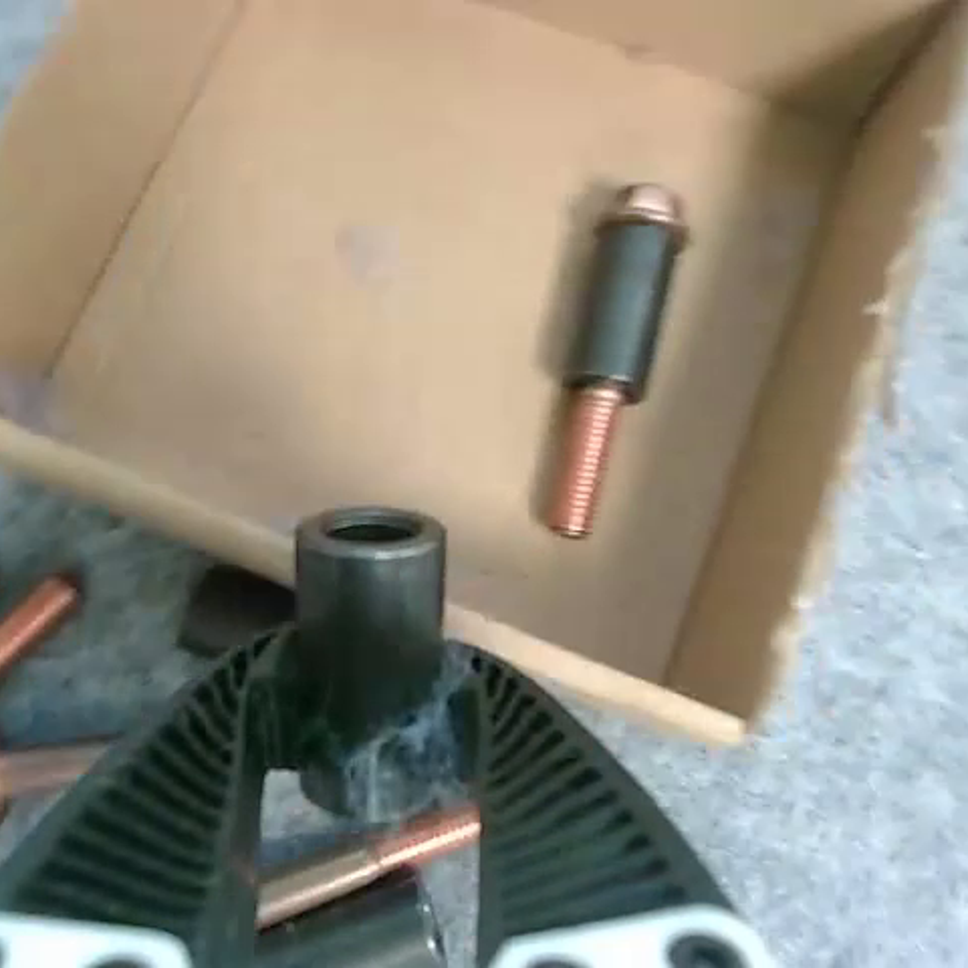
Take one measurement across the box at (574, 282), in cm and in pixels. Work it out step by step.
Physical size ≈ 15.7 cm
Opposite edges: (18, 97), (878, 384)
Apparent size = √((878 - 18)² + (384 - 97)²) = 907 px
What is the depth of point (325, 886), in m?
0.172
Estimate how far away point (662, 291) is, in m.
0.192
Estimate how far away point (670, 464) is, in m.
0.196
